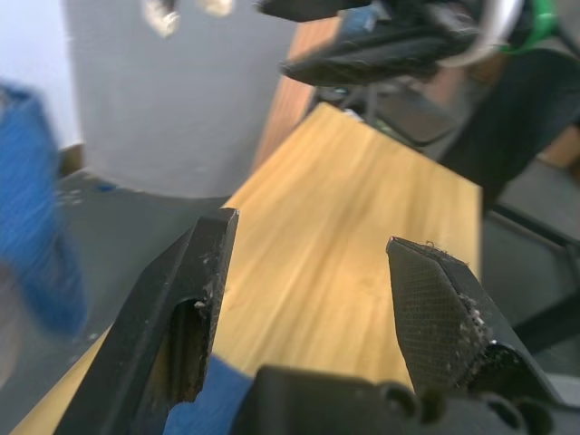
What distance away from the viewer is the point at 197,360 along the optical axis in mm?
67

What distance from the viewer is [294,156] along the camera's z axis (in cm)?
52.1

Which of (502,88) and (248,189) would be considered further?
(502,88)

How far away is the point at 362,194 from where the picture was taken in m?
0.475

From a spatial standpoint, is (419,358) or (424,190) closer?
(419,358)

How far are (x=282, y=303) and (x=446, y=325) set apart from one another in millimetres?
284

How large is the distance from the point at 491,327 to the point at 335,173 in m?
0.448

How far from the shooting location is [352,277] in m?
0.375

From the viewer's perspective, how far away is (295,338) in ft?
1.054

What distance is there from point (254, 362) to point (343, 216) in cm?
21.2

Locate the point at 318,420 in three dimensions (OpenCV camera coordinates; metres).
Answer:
(0.003, 0.025, 0.044)

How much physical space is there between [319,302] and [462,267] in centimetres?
28.1

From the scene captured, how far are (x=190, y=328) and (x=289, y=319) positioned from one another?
28.0 cm

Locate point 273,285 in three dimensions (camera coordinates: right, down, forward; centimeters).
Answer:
(-1.9, 6.7, 35.7)

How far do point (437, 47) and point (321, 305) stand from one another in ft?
0.836

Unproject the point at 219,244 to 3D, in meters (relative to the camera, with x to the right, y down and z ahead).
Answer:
(-0.015, 0.005, 0.075)

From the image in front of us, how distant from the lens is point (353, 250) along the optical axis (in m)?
0.403

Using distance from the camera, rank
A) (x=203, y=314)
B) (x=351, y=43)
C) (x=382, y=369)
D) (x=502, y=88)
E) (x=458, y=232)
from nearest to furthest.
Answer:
(x=203, y=314) → (x=351, y=43) → (x=382, y=369) → (x=458, y=232) → (x=502, y=88)

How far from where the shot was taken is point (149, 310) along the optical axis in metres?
0.060

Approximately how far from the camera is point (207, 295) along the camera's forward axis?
62 millimetres

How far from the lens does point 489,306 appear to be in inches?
2.70

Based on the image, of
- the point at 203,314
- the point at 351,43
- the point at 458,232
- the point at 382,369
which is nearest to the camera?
the point at 203,314
